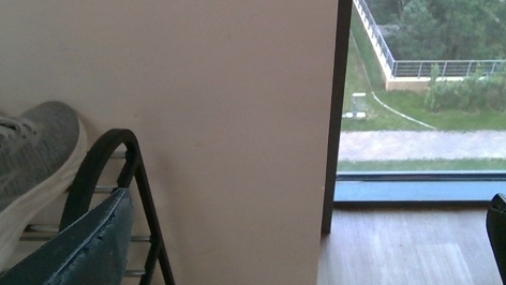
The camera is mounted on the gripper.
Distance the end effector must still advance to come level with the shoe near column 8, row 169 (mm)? 251
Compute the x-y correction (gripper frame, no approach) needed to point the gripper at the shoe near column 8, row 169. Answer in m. 0.270 to the left, 0.188 down
